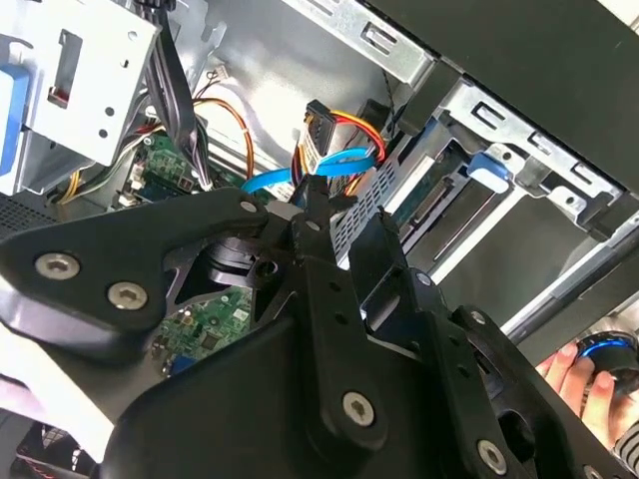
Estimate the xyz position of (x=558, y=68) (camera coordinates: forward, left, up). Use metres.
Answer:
(0.125, -0.077, 0.054)

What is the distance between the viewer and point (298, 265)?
0.097 m

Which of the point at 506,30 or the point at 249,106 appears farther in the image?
the point at 249,106

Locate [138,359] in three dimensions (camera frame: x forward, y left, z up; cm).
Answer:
(6.6, 3.0, -2.1)

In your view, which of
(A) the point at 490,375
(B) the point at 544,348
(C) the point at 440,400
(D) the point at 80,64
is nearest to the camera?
(C) the point at 440,400

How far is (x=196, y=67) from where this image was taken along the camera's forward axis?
237 mm

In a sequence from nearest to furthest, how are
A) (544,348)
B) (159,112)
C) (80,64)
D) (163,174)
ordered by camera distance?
(80,64) < (544,348) < (159,112) < (163,174)

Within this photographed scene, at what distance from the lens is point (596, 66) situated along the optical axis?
0.124 meters

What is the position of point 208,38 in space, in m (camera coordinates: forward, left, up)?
(0.229, 0.064, 0.116)

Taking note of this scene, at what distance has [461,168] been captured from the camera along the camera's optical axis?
6.50 inches

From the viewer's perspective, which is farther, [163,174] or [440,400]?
[163,174]

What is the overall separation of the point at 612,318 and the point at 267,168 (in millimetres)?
374

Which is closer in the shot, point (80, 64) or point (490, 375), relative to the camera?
point (490, 375)

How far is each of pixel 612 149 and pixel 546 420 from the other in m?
0.102

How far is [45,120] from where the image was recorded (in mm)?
153

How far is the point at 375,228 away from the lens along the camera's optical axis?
14.3cm

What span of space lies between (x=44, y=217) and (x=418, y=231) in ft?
0.956

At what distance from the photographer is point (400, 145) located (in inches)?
8.46

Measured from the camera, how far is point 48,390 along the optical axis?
0.062 m

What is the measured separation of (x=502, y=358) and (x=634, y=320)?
410 mm

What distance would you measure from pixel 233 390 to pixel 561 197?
0.158m

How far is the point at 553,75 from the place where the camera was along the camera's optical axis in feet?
0.414

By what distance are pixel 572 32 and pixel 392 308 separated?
0.331 ft
